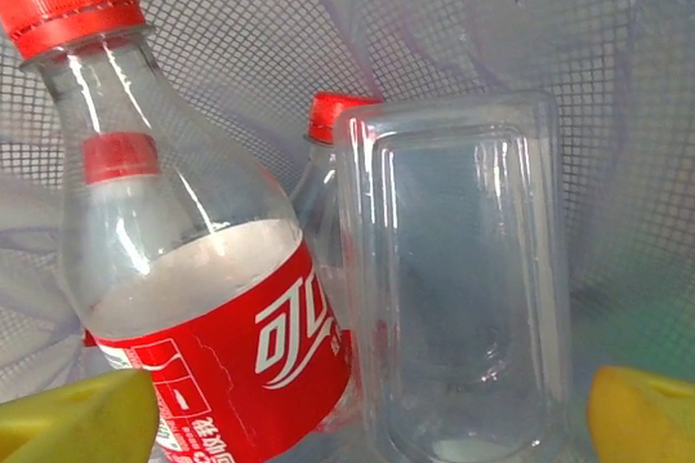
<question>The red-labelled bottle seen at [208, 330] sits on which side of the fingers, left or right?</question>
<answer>left</answer>
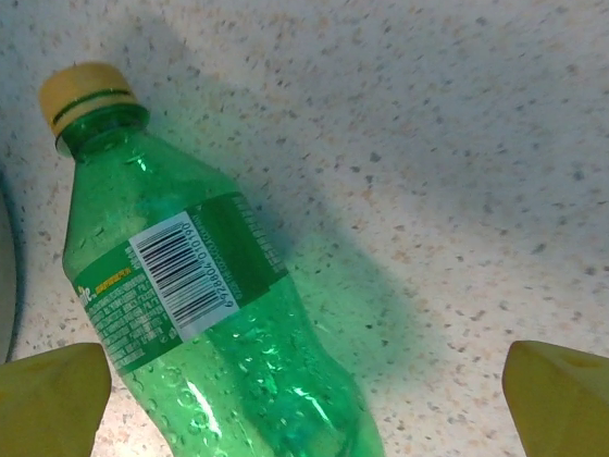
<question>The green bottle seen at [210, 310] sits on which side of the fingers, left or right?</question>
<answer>left</answer>
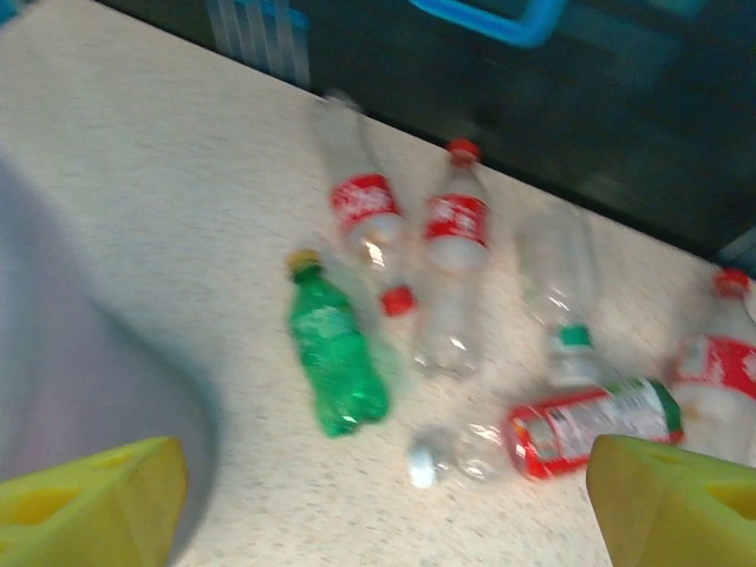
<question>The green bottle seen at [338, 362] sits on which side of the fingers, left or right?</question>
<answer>left</answer>
